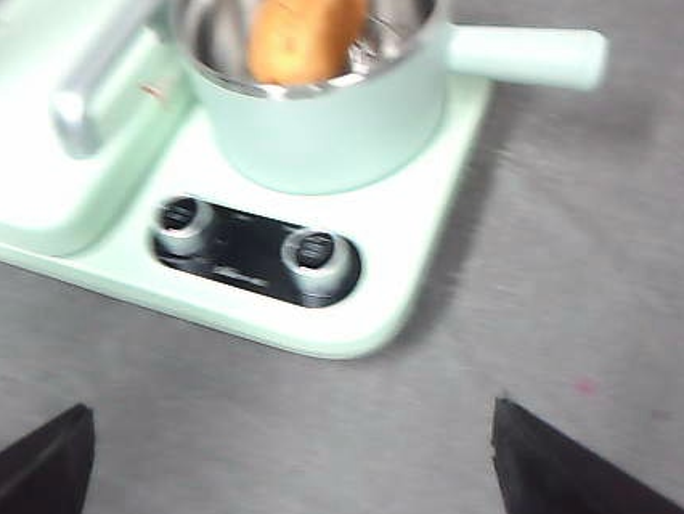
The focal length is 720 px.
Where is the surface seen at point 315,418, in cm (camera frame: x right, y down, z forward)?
(-1.5, 9.1, 40.9)

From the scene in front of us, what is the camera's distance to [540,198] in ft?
1.572

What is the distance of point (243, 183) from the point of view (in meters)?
0.443

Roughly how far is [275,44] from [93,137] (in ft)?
0.395

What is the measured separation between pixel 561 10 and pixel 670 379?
12.38 inches

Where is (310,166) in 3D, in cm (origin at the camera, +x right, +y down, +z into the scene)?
(-1.8, -5.2, 41.0)

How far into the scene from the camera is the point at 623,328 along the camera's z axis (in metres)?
0.422

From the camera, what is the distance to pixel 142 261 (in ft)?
1.368

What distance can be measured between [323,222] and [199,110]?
0.132m

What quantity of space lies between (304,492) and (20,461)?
0.306m

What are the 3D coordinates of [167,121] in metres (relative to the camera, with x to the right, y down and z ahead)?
(-0.113, -0.088, 0.463)

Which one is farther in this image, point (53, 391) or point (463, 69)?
point (53, 391)

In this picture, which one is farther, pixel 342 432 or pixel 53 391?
pixel 53 391

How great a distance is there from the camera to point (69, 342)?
456 millimetres

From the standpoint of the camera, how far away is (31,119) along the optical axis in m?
0.447

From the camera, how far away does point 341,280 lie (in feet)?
1.280

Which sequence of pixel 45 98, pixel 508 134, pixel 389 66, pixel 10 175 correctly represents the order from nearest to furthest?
pixel 389 66, pixel 10 175, pixel 45 98, pixel 508 134

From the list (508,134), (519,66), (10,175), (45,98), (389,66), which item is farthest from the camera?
(508,134)

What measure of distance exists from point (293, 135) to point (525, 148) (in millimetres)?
189

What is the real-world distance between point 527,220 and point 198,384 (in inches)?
9.07

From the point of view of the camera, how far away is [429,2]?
40.1cm

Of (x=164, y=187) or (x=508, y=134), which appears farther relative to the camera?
(x=508, y=134)

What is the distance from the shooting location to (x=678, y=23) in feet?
1.826
